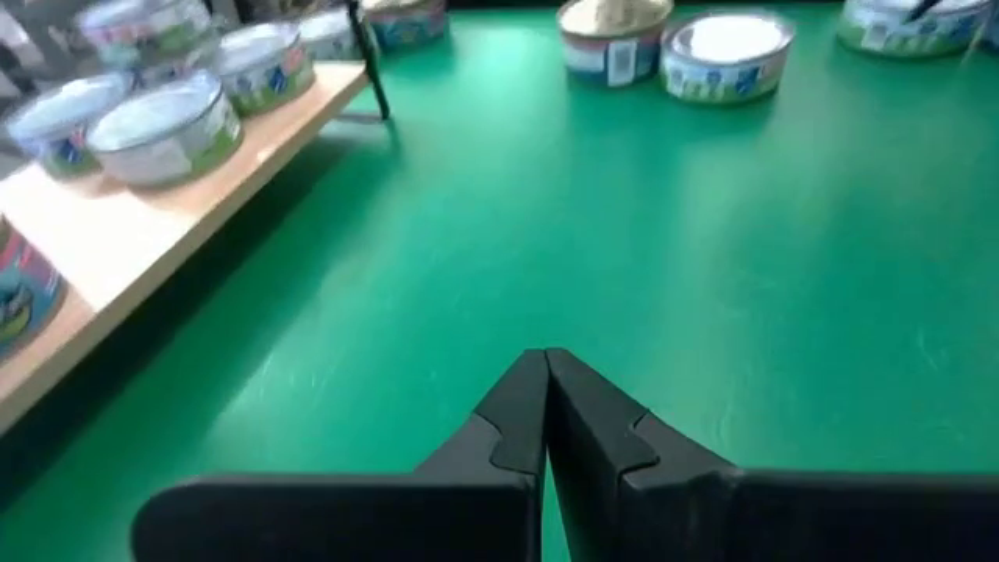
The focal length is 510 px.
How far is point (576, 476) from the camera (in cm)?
7.7
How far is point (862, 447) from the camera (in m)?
0.184
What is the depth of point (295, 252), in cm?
31.7
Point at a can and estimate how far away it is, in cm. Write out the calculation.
Location: (167, 135)
Edges: (104, 167), (229, 104)
Size in pixels = √((229 − 104)² + (167 − 104)²) = 140 px
Actual size ≈ 7.9 cm
Depth = focal length × actual size / size in pixels = 510 × 7.9 / 140 = 28.8 cm
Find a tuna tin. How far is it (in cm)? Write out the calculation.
Location: (726, 49)
Edges: (662, 58), (785, 58)
Size in pixels = 785 − 662 = 123 px
Actual size ≈ 7.9 cm
Depth = focal length × actual size / size in pixels = 510 × 7.9 / 123 = 32.8 cm
